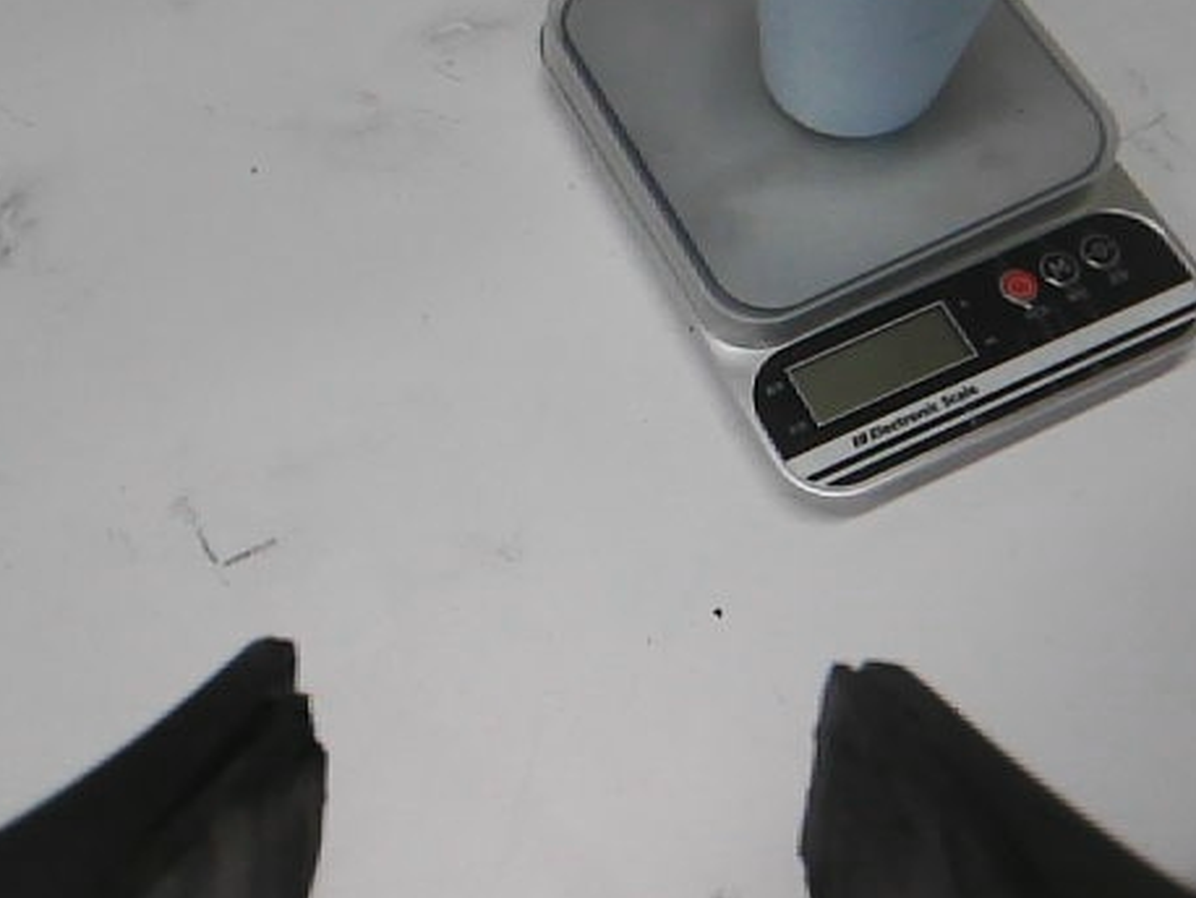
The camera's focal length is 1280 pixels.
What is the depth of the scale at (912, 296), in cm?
41.6
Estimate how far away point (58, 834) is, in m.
0.08
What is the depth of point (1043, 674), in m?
0.36
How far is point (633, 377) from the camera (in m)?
0.41
